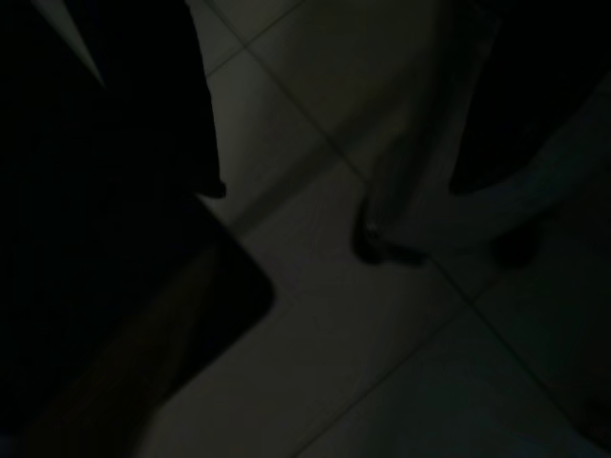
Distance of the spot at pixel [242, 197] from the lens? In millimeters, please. Around 625 millimeters.
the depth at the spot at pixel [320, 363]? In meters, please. Around 0.606 meters.
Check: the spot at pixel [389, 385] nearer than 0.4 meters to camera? No.
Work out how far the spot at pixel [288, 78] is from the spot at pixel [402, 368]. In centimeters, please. Around 51.2 centimeters.
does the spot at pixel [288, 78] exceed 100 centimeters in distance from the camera No.
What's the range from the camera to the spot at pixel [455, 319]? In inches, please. Around 23.5 inches.
